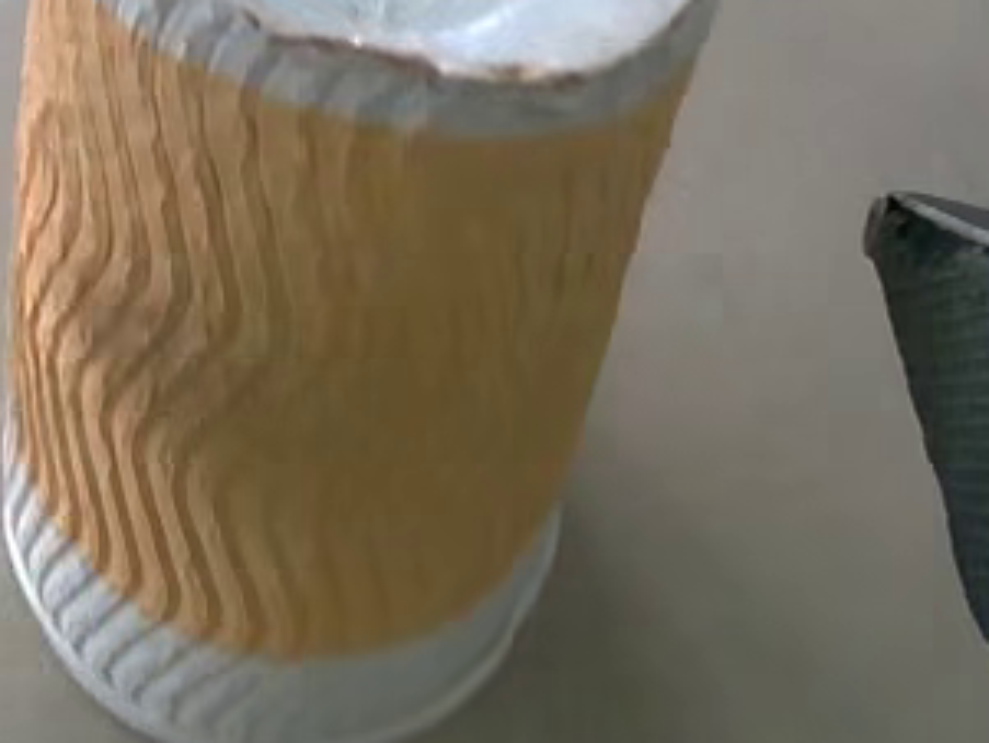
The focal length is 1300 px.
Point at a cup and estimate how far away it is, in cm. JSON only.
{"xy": [336, 205], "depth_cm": 9.1}
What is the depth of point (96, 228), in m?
0.103
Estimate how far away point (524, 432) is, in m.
0.114
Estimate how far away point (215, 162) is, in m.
0.093
